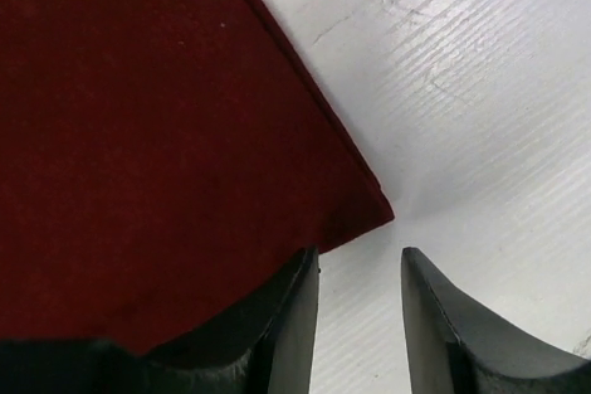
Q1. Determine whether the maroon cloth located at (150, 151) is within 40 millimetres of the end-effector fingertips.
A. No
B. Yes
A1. A. No

